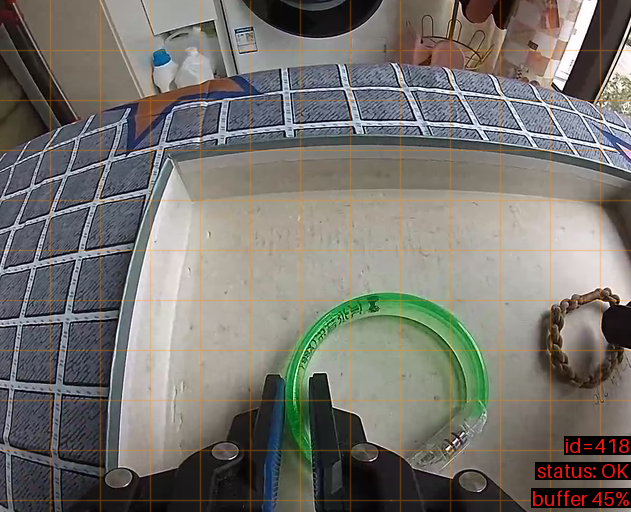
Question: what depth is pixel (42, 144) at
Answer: 0.233 metres

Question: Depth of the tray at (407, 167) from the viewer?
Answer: 0.165 metres

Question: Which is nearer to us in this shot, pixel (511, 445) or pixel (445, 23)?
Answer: pixel (511, 445)

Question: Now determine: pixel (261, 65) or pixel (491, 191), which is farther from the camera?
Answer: pixel (261, 65)

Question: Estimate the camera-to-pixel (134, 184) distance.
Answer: 0.194 metres

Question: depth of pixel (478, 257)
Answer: 0.155 metres

